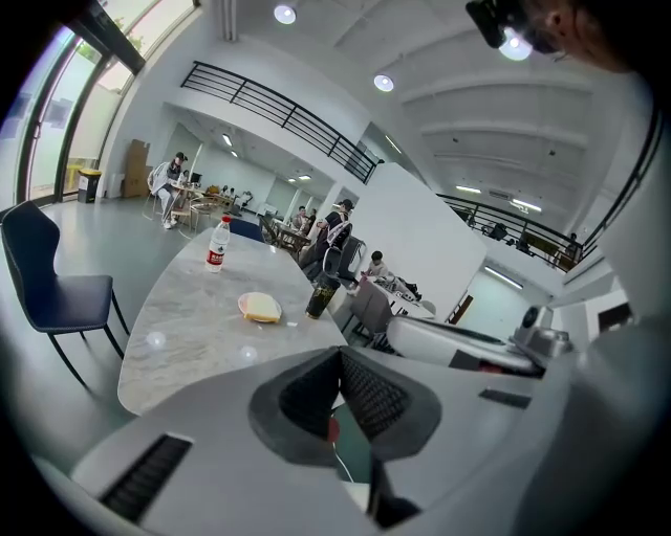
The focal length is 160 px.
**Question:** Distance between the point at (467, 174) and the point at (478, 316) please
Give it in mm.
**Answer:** Around 4567 mm.

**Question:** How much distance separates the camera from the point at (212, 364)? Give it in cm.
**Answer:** Somewhere near 26.3 cm.

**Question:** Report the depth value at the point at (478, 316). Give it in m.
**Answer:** I'd say 3.264 m.

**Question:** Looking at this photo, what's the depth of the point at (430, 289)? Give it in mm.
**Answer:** It's roughly 2652 mm from the lens.

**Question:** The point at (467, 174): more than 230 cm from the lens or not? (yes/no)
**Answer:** Yes.

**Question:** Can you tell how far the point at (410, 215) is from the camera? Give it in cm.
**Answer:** Around 318.9 cm.

